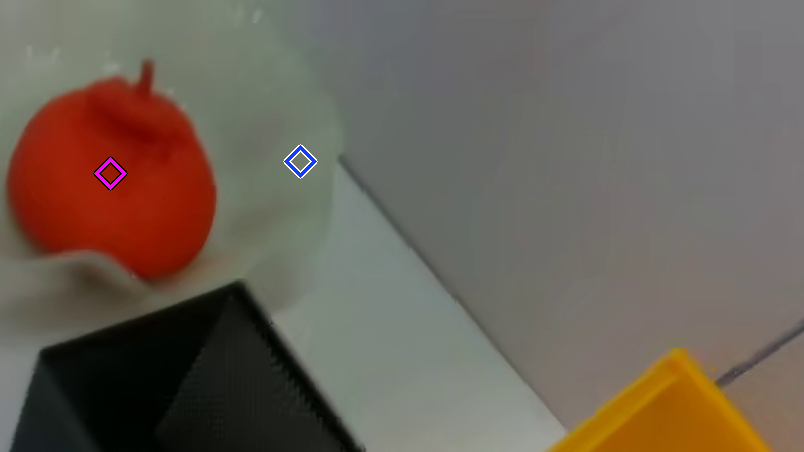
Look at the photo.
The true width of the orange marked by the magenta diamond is 8.4 cm.
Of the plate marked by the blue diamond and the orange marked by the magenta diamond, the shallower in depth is the orange.
